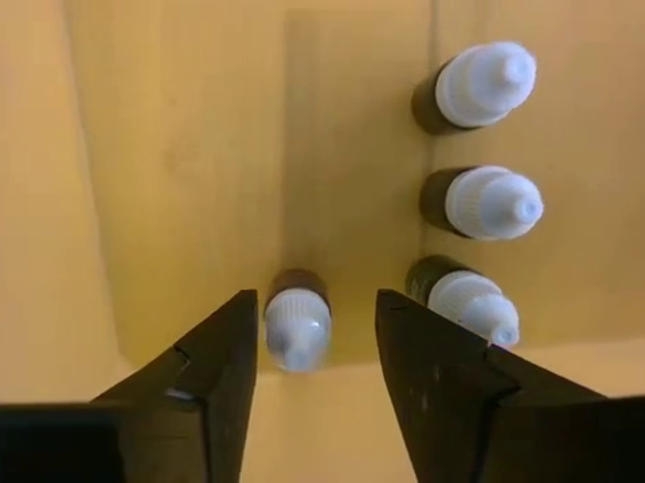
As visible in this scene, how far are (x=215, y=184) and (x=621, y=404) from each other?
4.59 inches

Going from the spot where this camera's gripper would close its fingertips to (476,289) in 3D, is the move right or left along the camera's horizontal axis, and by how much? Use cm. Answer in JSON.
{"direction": "right", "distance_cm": 3.6}

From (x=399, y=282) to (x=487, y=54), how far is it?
7.3cm

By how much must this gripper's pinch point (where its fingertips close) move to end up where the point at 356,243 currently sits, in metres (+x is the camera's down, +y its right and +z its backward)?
(-0.017, 0.010, -0.032)

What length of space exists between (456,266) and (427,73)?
5.9 cm

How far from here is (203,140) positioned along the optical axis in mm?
135

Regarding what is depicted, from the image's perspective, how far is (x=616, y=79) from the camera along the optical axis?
0.140 meters

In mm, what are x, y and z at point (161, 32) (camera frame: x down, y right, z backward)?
(-65, -50, -130)

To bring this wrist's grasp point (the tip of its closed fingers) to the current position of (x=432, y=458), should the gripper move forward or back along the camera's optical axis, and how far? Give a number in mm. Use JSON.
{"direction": "back", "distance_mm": 26}

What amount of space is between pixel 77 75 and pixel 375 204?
10.3 cm

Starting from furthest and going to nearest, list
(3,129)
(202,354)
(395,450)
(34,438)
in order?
(395,450)
(3,129)
(202,354)
(34,438)

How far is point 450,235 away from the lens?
0.144m

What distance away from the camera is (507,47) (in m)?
0.093

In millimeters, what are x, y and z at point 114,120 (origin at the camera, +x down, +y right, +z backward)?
(-39, -66, -133)

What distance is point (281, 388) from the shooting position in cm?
14.8

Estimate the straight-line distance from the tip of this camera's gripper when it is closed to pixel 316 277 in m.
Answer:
0.031

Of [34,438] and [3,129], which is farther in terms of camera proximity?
[3,129]

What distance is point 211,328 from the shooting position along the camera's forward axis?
81mm

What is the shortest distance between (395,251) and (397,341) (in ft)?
0.161

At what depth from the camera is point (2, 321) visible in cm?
13.9

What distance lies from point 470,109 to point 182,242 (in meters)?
0.093

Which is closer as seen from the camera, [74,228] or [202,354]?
[202,354]

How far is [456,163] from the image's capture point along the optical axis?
14.1 centimetres

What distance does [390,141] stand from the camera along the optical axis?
0.139m

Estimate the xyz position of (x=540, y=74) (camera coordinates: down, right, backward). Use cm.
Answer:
(-5.1, 6.6, -13.8)

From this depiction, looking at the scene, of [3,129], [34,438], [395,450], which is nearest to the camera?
[34,438]

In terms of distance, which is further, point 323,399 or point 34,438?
point 323,399
